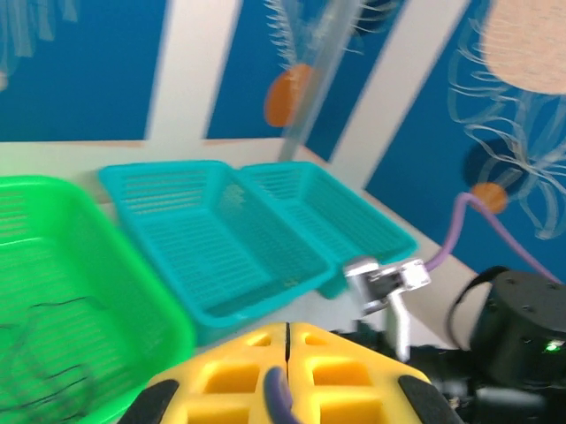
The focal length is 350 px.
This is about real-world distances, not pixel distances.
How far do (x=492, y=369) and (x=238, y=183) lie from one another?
1.769 ft

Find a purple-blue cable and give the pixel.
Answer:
(277,393)

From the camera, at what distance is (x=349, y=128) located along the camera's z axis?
0.821m

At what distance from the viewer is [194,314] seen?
39.2 cm

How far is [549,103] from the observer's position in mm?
564

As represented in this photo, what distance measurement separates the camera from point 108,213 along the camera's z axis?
0.631 meters

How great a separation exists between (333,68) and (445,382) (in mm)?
733

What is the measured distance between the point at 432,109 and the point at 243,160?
43.5cm

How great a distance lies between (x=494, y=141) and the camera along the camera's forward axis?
0.625 meters

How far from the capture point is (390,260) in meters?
0.647

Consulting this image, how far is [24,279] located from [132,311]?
0.537ft

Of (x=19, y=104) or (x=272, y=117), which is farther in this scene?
(x=272, y=117)

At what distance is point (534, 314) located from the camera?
8.41 inches

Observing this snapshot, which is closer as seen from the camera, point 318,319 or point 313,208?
point 318,319

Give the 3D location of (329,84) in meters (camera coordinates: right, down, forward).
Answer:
(0.111, -0.307, 0.837)

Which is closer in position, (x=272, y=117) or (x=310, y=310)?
(x=310, y=310)

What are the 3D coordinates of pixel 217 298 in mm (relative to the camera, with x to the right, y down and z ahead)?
(-106, 138, 555)

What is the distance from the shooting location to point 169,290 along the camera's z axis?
41.9 centimetres
